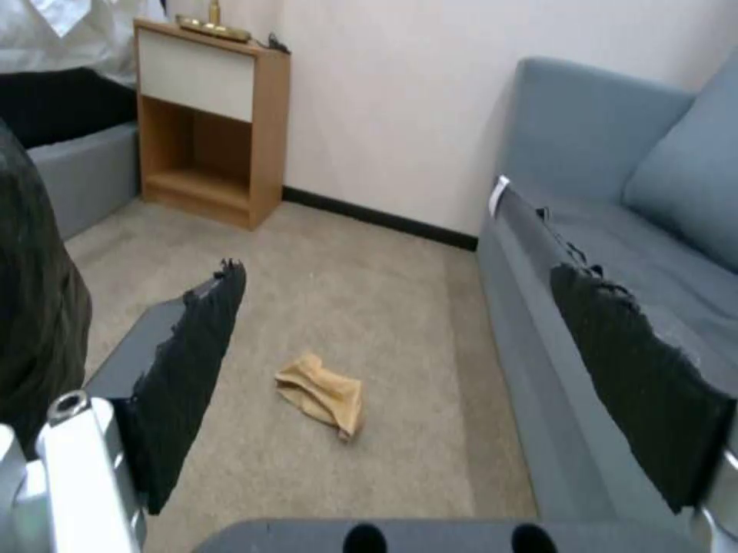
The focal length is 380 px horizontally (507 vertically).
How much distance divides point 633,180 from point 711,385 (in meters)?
1.350

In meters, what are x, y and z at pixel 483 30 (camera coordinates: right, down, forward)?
(0.402, -0.663, 1.318)

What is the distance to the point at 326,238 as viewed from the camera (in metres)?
1.354

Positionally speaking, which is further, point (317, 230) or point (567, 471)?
point (317, 230)

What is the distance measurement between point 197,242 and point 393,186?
0.750 m

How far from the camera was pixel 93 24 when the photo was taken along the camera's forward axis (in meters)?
0.942

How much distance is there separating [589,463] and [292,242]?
1.002m

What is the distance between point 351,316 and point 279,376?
1.005 ft

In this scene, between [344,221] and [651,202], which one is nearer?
[651,202]

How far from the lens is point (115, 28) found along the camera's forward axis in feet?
3.708

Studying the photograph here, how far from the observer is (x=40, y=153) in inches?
35.90

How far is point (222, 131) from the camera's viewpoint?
1491mm

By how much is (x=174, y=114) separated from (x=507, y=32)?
121.9cm

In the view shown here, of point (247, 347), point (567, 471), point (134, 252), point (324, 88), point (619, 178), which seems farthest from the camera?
point (324, 88)

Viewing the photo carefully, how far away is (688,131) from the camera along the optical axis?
102.3 centimetres

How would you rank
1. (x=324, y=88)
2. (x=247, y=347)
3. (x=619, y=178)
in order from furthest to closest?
(x=324, y=88)
(x=619, y=178)
(x=247, y=347)

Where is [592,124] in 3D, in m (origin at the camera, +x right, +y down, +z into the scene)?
(0.724, -0.377, 1.207)

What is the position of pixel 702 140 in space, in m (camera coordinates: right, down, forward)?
(0.861, -0.269, 0.960)

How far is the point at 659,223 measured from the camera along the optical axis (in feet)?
3.402

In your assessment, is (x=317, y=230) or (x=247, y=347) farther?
(x=317, y=230)

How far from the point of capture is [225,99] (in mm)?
1162

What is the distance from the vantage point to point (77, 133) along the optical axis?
1043mm

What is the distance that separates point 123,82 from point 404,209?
3.371 feet
